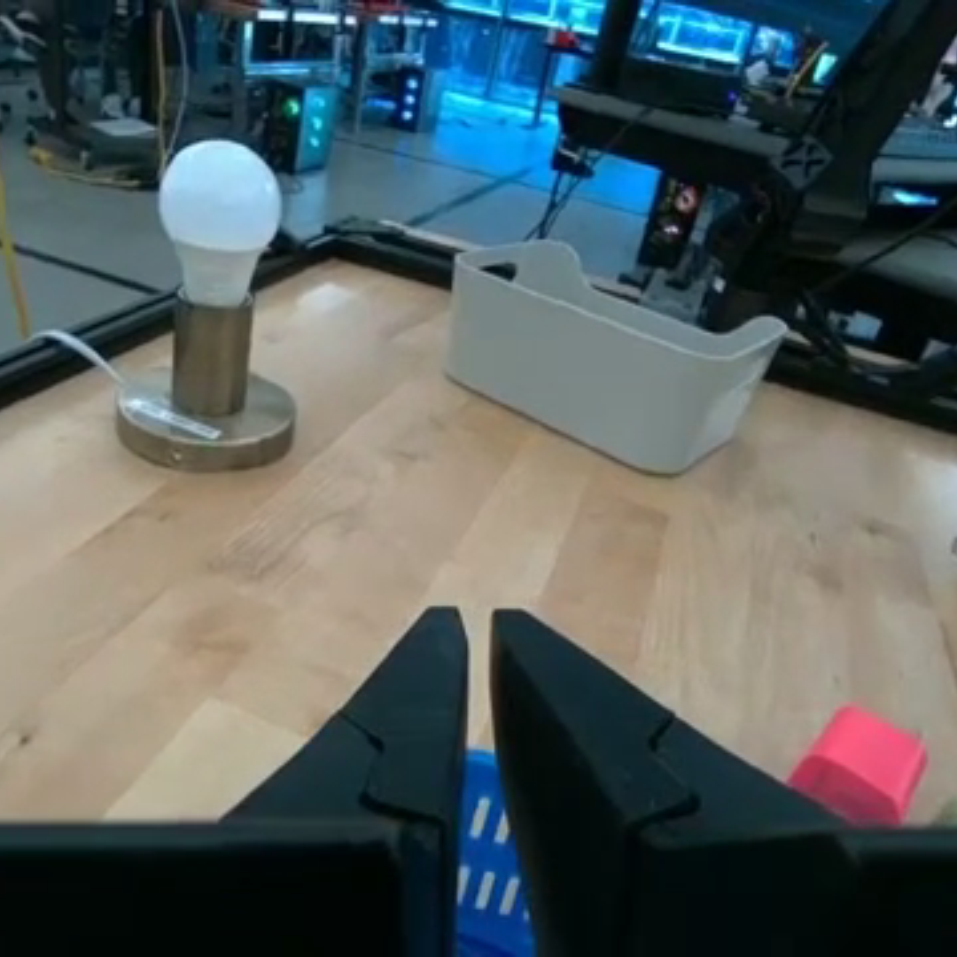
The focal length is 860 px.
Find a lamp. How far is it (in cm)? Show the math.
Location: (203, 413)
Edge pixels: (206, 142), (206, 469)
Span in pixels = 469 - 142 = 327 px
Actual span ≈ 15.8 cm
Depth = focal length × actual span / span in pixels = 860 × 15.8 / 327 = 41.6 cm
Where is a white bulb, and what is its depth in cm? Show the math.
Location: (219, 198)
Edge pixels: (220, 142), (220, 304)
Span in pixels = 304 - 142 = 162 px
Actual span ≈ 7.6 cm
Depth = focal length × actual span / span in pixels = 860 × 7.6 / 162 = 40.3 cm
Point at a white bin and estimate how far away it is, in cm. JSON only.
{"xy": [634, 381], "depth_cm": 50.4}
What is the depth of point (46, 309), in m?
2.762
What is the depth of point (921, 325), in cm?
89.7
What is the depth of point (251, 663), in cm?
33.2
